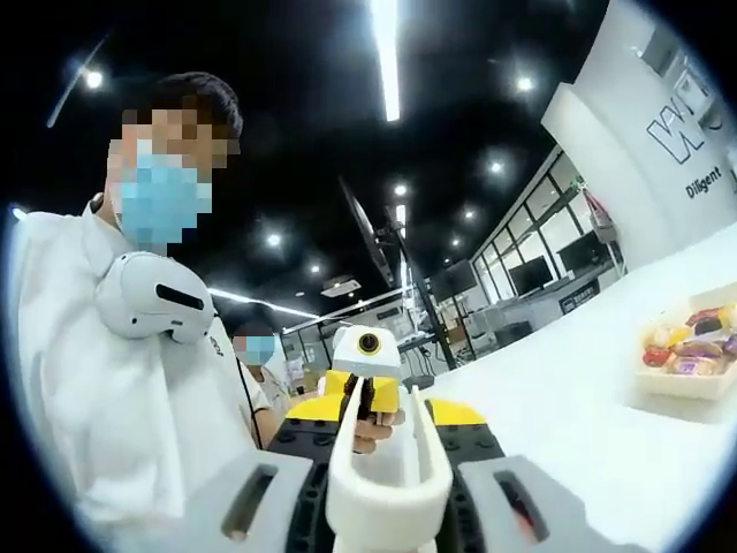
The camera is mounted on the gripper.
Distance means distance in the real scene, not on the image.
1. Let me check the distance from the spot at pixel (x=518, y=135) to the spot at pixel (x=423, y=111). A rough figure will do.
154 cm
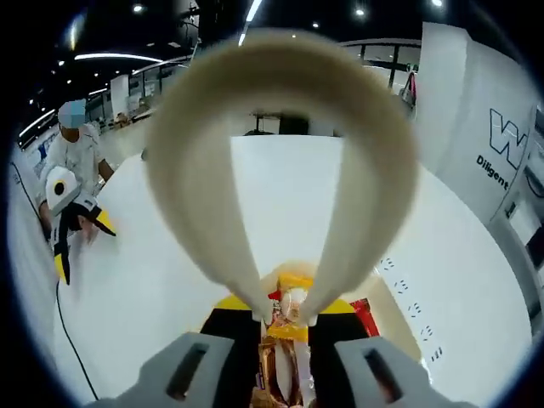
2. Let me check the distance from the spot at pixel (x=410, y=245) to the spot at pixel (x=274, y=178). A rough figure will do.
30 cm
